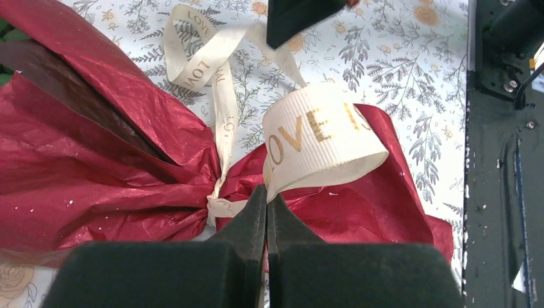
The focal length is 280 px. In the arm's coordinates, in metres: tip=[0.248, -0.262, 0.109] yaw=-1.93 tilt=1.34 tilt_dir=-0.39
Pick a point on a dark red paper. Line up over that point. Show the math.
Dark red paper: pixel (89, 190)
Spot straight below the gripper: (269, 191)
Gap right in the picture: about -0.105 m
Gap up in the picture: about 0.003 m
Picture right, in the arm's axes = (cos(yaw), sin(yaw)) = (cos(-1.93), sin(-1.93)) = (-0.352, -0.936)
Picture up, in the arm's axes = (-sin(yaw), cos(yaw)) = (0.936, -0.352)
Move = gap right * picture right + gap up * picture up = -0.105 * (-0.352, -0.936) + 0.003 * (0.936, -0.352) = (0.040, 0.097) m
Goal = tip + move = (0.248, -0.262) + (0.040, 0.097) = (0.288, -0.165) m
Distance to move = sqrt(0.040^2 + 0.097^2) = 0.105 m
Lined up before the move (within 0.02 m)? 0.105 >= 0.02, so no
